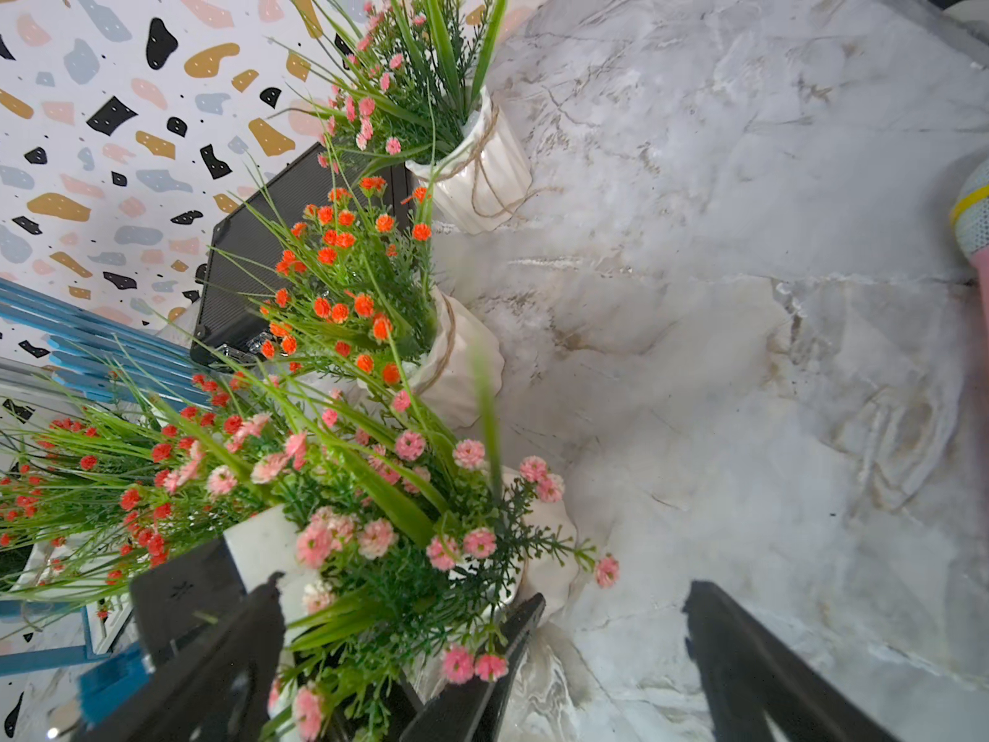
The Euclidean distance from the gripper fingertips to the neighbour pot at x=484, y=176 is 31.8 cm.
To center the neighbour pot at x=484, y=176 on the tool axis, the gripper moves 0.4 cm left and 6.7 cm up.
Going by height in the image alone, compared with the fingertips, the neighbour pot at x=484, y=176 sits higher.
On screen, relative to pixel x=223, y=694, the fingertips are higher.
